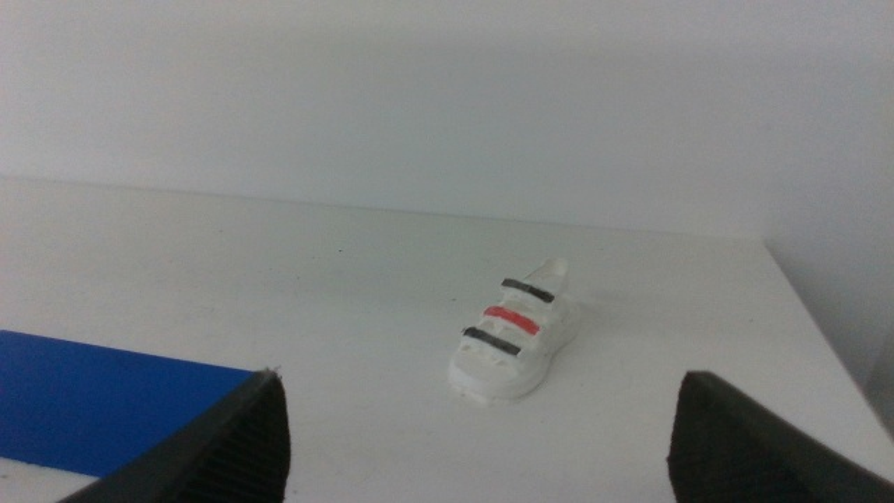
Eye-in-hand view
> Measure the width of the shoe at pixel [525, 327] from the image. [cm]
5 centimetres
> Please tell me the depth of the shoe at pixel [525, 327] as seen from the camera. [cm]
41 centimetres
